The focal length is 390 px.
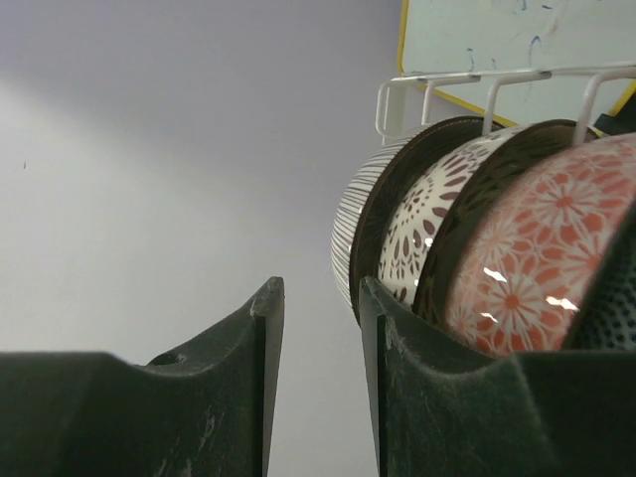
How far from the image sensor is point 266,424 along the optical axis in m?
0.099

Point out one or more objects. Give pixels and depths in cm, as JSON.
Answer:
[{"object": "brown-petal bowl", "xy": [427, 229], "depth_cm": 11.6}, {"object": "striped bowl", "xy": [350, 234], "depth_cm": 14.9}, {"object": "red floral bowl", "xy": [537, 268], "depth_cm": 8.6}]

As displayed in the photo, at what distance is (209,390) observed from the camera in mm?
51

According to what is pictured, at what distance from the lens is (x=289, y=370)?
48.2 centimetres

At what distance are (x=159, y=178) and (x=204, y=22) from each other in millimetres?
198

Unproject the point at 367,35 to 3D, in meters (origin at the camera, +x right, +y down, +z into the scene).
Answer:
(0.049, -0.238, 0.443)

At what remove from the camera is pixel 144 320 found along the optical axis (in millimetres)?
507

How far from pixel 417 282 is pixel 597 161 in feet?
0.177

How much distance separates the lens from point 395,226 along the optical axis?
0.136m

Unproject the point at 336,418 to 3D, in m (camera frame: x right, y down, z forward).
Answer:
(0.014, 0.214, 0.476)

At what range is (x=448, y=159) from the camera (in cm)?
13.2

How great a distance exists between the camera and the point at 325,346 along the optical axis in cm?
47.3

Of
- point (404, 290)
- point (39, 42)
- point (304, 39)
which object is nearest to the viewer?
point (404, 290)

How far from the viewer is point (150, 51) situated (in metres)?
0.479

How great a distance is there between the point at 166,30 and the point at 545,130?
494mm

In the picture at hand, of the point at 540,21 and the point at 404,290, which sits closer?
the point at 404,290

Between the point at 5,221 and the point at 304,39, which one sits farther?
the point at 5,221

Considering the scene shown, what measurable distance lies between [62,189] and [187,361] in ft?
1.834
